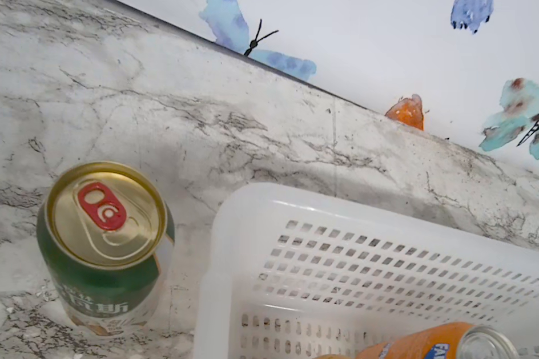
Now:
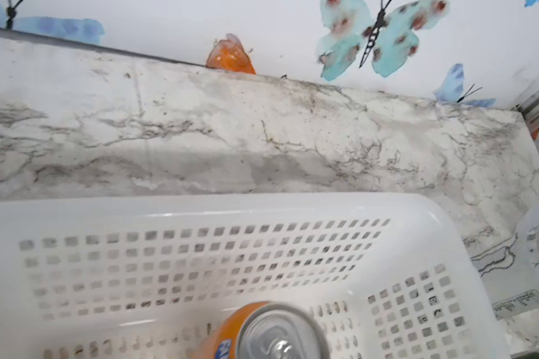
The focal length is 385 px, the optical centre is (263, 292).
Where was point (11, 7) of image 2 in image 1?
[255, 40]
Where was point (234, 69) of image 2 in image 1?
[408, 124]
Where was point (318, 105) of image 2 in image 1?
[474, 170]
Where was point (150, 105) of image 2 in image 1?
[342, 138]
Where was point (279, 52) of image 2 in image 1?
[451, 118]
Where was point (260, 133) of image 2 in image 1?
[424, 183]
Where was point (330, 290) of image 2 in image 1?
hidden
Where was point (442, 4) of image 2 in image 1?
out of view
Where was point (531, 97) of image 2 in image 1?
out of view
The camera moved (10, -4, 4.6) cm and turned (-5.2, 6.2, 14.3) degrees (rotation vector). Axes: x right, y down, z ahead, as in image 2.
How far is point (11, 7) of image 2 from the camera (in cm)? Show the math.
In image 1: (255, 40)
Lens distortion: small, but non-square pixels can throw off triangulation
Depth ≈ 32.3 cm
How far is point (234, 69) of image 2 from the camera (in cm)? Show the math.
In image 1: (408, 124)
Lens distortion: small, but non-square pixels can throw off triangulation
Depth ≈ 42.0 cm
